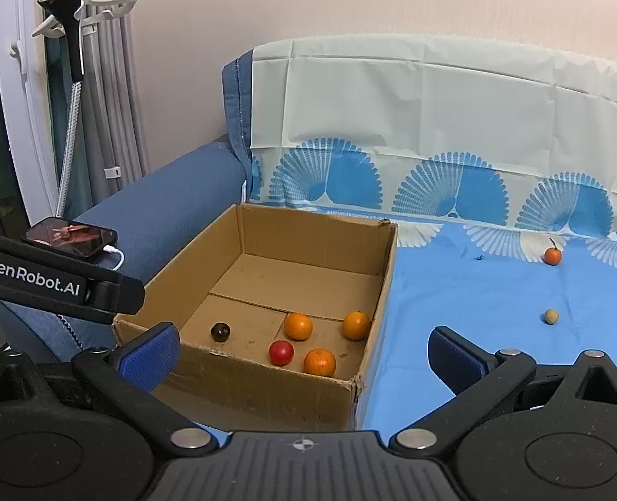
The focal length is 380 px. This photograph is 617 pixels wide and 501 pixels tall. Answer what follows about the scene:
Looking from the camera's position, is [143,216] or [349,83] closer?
[143,216]

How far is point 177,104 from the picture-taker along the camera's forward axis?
1.104 metres

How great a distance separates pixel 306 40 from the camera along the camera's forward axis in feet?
2.644

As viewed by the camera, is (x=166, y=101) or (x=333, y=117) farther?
(x=166, y=101)

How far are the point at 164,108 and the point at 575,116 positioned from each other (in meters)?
1.173

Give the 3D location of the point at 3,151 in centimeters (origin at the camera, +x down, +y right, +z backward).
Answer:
(-31.2, -99.3, -92.8)

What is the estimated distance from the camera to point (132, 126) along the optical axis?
1113mm

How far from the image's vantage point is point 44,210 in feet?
3.496

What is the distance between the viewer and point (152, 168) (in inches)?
48.64

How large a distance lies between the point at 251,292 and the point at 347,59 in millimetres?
553

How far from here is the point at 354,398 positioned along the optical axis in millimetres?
329

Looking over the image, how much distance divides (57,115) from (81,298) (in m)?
1.074

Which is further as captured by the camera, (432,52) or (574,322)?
(432,52)

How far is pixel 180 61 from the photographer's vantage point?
1.034m

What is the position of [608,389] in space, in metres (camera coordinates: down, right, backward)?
(0.034, 0.072, -0.067)

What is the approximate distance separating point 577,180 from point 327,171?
0.599 meters

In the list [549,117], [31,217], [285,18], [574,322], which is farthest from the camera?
[31,217]

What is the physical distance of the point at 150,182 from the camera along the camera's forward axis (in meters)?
0.698

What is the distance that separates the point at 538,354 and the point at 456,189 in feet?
1.441

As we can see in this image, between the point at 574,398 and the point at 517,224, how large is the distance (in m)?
0.857

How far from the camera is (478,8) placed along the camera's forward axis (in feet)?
2.501

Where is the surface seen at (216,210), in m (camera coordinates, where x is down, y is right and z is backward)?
(-0.078, -0.182, -0.740)

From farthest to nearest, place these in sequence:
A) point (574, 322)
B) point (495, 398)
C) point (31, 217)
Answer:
1. point (31, 217)
2. point (574, 322)
3. point (495, 398)
